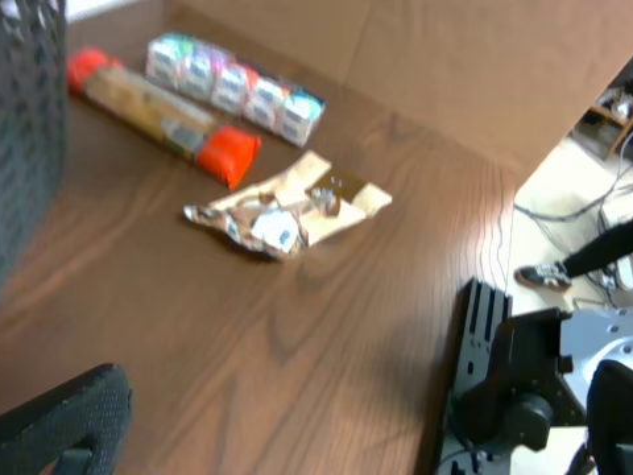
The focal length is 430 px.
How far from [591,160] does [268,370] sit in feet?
10.01

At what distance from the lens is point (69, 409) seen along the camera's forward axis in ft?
0.26

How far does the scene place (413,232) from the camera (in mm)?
616

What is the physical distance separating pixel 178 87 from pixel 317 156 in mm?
235

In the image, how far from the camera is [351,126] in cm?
75.3

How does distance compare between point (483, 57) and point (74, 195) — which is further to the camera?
point (483, 57)

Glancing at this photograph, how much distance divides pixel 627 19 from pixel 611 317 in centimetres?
54.0

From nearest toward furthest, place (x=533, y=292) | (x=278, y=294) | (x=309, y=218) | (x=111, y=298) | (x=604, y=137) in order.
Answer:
1. (x=111, y=298)
2. (x=278, y=294)
3. (x=309, y=218)
4. (x=533, y=292)
5. (x=604, y=137)

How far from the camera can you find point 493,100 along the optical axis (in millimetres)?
754

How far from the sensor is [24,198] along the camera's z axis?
1.232 ft

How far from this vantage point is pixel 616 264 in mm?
2038

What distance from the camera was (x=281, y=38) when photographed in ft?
2.72

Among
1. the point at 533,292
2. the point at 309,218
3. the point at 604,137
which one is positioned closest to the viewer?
the point at 309,218

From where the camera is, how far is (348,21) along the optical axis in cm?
76.0

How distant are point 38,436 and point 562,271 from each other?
7.064ft

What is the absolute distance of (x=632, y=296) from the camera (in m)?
1.95

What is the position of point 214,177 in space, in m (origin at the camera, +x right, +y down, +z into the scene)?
(-0.133, -0.078, 0.566)

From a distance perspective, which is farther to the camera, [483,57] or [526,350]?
[483,57]

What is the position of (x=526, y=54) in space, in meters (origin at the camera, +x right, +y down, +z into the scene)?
(0.348, -0.302, 0.690)

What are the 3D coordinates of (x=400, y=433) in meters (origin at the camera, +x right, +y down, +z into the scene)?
(0.083, 0.192, 0.416)

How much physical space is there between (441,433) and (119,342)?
1.029 feet

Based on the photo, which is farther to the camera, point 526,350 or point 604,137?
point 604,137
